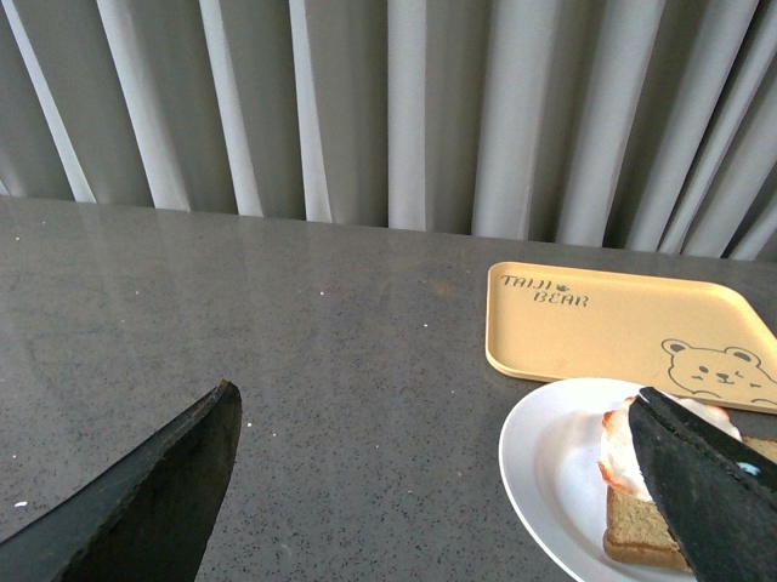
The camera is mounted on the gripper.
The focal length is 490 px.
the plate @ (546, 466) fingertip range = 31 cm
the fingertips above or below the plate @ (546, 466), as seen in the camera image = above
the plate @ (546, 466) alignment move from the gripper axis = 11 cm right, 23 cm down
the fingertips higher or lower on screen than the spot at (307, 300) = lower
